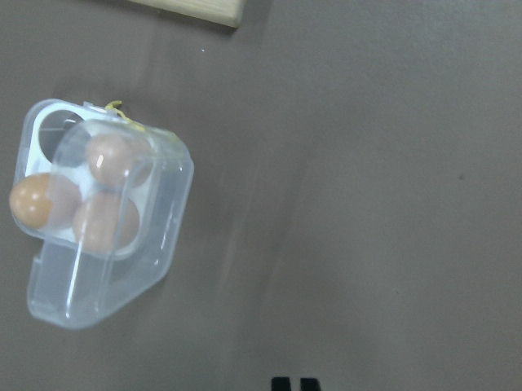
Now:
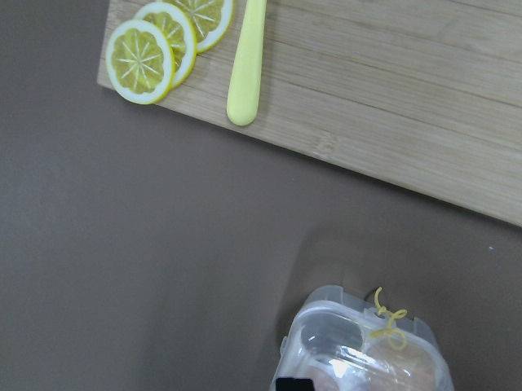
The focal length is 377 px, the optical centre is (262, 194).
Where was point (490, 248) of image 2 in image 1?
[202, 50]
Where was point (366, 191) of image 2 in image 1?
[101, 12]
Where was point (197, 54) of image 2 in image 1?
out of view
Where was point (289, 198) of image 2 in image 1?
[37, 28]
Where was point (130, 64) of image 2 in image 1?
out of view
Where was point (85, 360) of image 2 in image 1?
out of view
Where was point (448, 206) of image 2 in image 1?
[166, 18]
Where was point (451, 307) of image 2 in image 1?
[180, 112]
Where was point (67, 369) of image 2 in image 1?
out of view
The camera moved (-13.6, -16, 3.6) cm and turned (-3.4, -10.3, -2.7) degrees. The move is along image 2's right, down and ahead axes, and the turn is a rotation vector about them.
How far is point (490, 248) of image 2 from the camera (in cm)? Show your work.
Same point in image 1: (202, 50)
Lens distortion: small
Corrected for the turn = (202, 50) rotated by (3.4, 10.3, 2.7) degrees = (277, 24)
Disparity in y = 24 - 248 = -224 px
Pixels from centre = 24 - 194 = -170 px
Depth = (focal length * move down - pixels from centre * move ahead) / disparity = (377 * (-16) - (-170) * 3.6) / (-224) = (-6032 - (-612)) / (-224) = -5420 / (-224) = 24.2 cm
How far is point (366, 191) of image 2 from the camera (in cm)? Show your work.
Same point in image 1: (101, 12)
Lens distortion: small
Corrected for the turn = (101, 12) rotated by (3.4, 10.3, 2.7) degrees = (181, -11)
Disparity in y = -11 - 191 = -202 px
Pixels from centre = -11 - 194 = -205 px
Depth = (focal length * move down - pixels from centre * move ahead) / disparity = (377 * (-16) - (-205) * 3.6) / (-202) = (-6032 - (-738)) / (-202) = -5294 / (-202) = 26.2 cm
